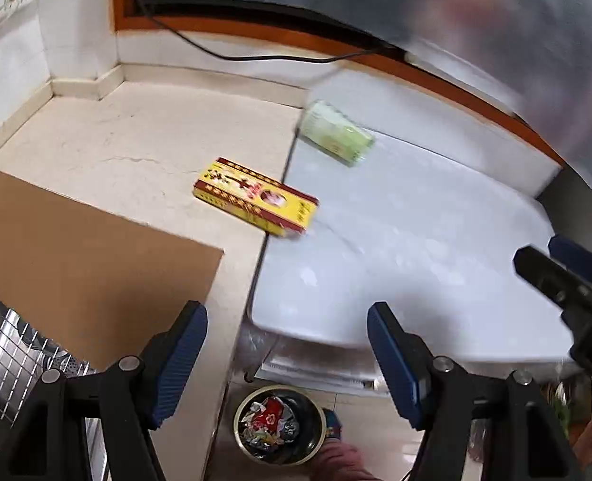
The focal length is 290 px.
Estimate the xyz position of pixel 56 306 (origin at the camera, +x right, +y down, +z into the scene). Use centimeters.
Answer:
(-27.8, 8.0, 25.3)

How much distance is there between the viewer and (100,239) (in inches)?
12.30

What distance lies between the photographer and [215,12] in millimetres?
413

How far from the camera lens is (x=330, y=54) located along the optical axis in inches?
17.43

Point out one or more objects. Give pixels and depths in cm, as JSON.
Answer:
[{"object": "cardboard sheet", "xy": [78, 251], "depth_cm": 29.6}, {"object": "yellow box", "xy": [256, 196], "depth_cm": 36.9}, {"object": "green pack", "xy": [334, 132], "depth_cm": 45.4}, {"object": "white sheet", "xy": [415, 232], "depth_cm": 43.3}, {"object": "bin", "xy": [280, 424], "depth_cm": 87.8}]

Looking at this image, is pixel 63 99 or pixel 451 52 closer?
pixel 451 52

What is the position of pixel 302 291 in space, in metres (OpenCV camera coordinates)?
(0.008, 0.060, 0.345)

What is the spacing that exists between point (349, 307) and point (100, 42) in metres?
0.704

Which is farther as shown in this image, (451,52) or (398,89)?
(398,89)

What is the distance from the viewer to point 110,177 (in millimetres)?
377

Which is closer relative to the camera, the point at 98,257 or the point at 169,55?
the point at 98,257

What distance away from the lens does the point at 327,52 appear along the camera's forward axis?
439mm

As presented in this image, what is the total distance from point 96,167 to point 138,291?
244mm

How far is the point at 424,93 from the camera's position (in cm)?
47.1

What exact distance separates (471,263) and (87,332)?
548 mm

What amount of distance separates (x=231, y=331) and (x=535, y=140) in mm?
714

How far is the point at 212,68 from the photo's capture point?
19.63 inches

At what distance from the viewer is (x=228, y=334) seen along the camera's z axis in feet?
0.964
